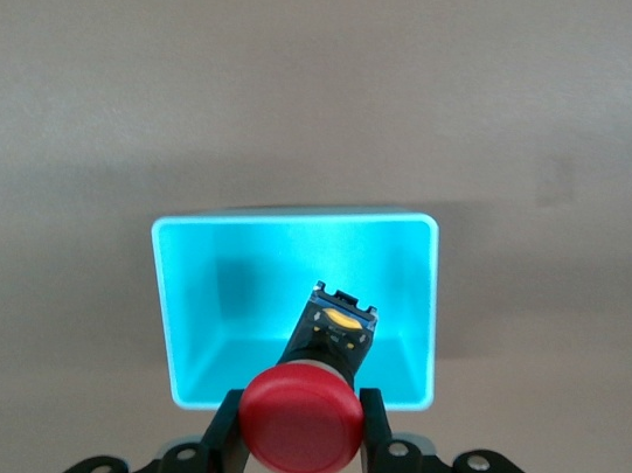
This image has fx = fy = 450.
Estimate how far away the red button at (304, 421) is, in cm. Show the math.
Actual size ≈ 3.7 cm
Endpoints: (240, 421), (362, 421)
Size in pixels = 362 − 240 = 122 px
Distance from the camera = focal length × actual size ÷ size in pixels = 450 × 3.7 ÷ 122 = 13.6 cm
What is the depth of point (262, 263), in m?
0.30
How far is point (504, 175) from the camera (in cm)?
28.4
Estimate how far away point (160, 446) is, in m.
0.34
